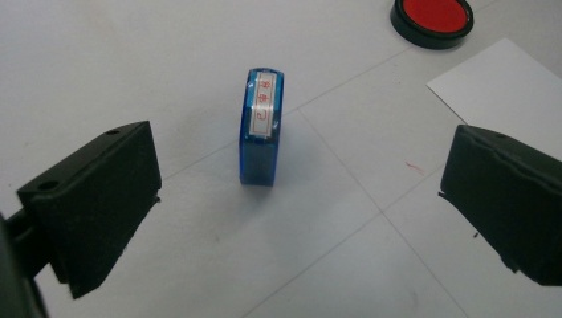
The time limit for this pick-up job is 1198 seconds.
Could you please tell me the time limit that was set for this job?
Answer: The time limit for this job is 1198 seconds.
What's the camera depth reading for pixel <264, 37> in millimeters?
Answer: 238 mm.
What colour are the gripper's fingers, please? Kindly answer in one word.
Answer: Black
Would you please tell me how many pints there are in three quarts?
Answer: There are six pints in three quarts.
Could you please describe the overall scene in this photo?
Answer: A slim, translucent blue object with a white label bearing red characters stands upright on a pale surface marked with thin lines. Two dark gripper fingers reach in from the left and right edges. At the upper right there is a round black container with a red inside, next to what looks like a sheet of white paper.
